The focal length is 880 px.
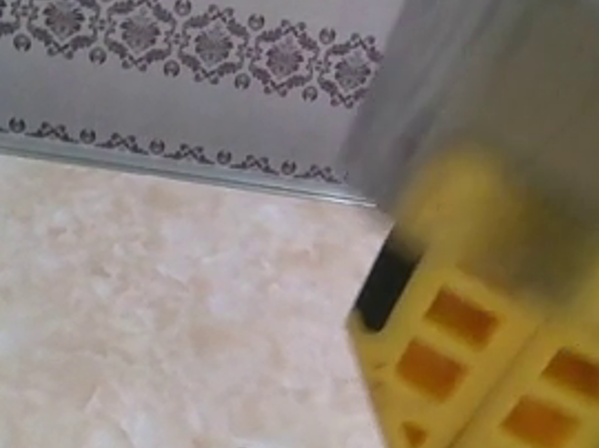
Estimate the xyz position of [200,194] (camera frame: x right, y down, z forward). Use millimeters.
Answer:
(-77, -23, 684)

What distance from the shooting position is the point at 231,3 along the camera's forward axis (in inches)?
27.52

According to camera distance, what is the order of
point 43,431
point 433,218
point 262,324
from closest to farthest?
1. point 433,218
2. point 43,431
3. point 262,324

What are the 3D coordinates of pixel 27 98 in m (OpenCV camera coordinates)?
(-0.227, -0.105, 0.737)

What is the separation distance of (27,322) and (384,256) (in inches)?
17.76

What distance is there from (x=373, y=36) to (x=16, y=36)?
0.945 ft

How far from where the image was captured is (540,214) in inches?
4.58

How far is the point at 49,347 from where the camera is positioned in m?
0.53

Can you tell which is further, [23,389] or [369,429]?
[369,429]

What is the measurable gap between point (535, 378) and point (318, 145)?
0.67 m

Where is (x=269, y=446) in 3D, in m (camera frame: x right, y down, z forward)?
(-0.018, 0.131, 0.512)

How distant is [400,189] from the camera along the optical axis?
0.400 ft

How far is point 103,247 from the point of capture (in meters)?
0.61

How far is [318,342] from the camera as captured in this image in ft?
1.94

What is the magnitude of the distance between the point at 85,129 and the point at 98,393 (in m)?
0.32

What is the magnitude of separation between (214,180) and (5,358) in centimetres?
25.2

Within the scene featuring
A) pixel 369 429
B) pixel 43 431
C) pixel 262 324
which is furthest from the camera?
pixel 262 324

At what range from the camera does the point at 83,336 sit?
543 millimetres

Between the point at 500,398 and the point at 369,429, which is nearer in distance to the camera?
the point at 500,398

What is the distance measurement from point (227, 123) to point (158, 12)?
0.12 meters

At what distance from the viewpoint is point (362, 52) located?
736 millimetres

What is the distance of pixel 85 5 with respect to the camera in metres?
0.69
